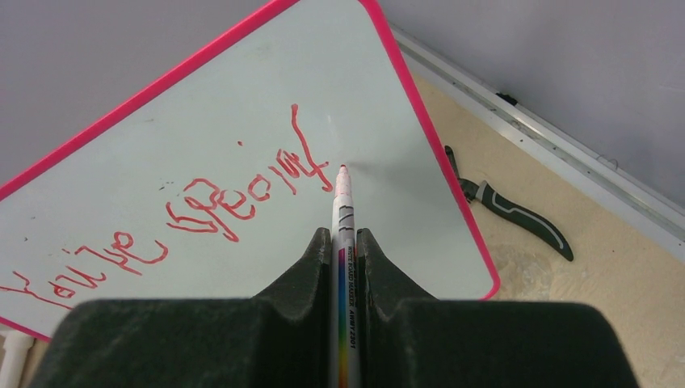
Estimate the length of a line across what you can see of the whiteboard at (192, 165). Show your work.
Actual size: about 24.2 cm
Endpoints: (6, 183), (438, 143)
Size in pixels = sqrt((438 - 6)^2 + (183 - 143)^2) = 434 px
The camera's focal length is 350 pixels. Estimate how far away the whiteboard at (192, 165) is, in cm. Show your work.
Distance = focal length * actual size / size in pixels = 350 * 24.2 / 434 = 19.5 cm
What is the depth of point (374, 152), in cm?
19.7
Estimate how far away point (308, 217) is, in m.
0.224
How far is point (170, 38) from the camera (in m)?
0.522
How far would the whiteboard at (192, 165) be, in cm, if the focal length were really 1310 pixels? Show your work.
Distance = focal length * actual size / size in pixels = 1310 * 24.2 / 434 = 73.0 cm
